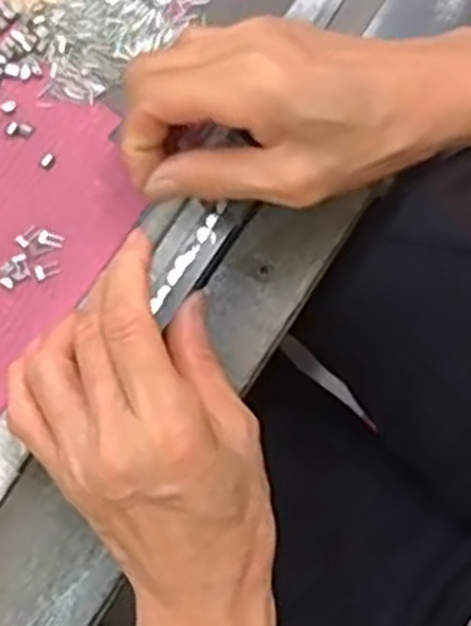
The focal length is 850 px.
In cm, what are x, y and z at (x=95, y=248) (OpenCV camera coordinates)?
(-6.1, -2.9, 36.8)

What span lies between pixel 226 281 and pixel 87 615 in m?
0.15

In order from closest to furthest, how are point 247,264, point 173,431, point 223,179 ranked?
point 173,431 → point 223,179 → point 247,264

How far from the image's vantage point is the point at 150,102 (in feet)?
1.02

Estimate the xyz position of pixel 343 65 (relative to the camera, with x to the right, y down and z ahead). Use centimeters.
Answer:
(3.8, -8.8, 30.2)

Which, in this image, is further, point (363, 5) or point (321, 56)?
point (363, 5)

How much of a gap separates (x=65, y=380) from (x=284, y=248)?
0.12 meters

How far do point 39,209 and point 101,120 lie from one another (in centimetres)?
5.0

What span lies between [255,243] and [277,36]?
107 millimetres

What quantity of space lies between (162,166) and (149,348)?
76mm

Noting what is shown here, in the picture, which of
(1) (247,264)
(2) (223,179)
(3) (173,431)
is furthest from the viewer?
(1) (247,264)

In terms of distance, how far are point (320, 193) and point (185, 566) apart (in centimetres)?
14.4

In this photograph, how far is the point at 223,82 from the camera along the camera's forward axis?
0.30 m

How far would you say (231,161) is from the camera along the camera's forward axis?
32.3cm

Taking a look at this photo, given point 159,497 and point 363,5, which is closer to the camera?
point 159,497

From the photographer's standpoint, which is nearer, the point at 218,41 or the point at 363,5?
the point at 218,41

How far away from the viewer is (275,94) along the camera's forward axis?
0.968 ft

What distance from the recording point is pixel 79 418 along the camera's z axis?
31.3cm

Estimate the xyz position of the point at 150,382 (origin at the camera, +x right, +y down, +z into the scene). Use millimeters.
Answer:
(-30, 24, 296)

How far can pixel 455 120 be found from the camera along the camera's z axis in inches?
12.39

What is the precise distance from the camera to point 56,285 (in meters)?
0.36

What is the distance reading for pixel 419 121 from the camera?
311mm

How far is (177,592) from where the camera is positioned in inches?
12.43
